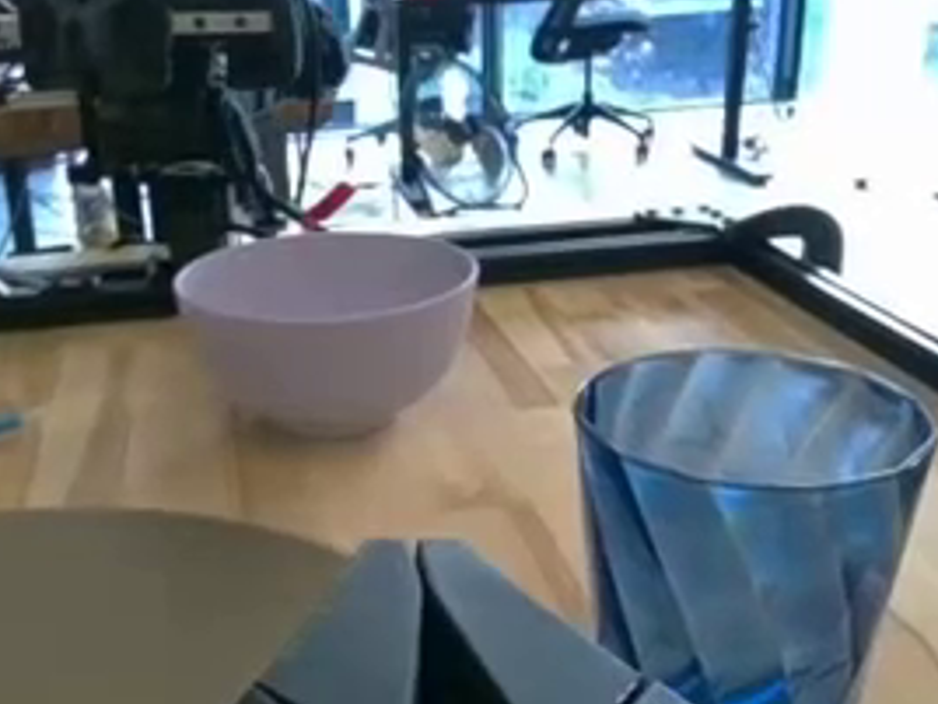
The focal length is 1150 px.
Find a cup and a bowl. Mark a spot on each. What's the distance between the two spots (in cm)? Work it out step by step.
Cup: pixel (757, 450), depth ≈ 31.4 cm
Bowl: pixel (313, 376), depth ≈ 51.0 cm
Difference across the image ≈ 12.7 cm
Depth difference = 51.0 - 31.4 = 19.6 cm
Straight-line distance = √(difference across the image² + depth difference²) = √(12.7² + 19.6²) = 23.4 cm
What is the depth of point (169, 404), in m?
0.610
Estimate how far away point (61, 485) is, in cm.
53.1
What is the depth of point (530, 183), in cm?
379.1
